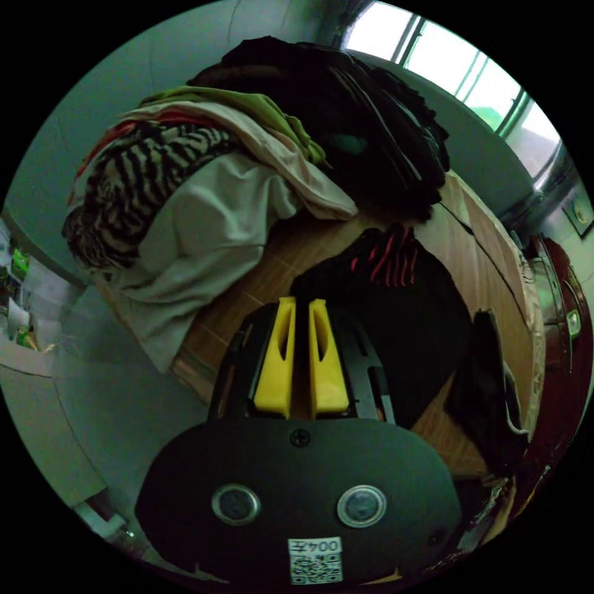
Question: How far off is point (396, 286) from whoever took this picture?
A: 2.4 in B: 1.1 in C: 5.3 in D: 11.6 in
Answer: D

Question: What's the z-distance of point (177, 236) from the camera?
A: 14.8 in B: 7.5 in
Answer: B

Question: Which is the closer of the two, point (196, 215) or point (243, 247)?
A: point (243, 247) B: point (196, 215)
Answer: B

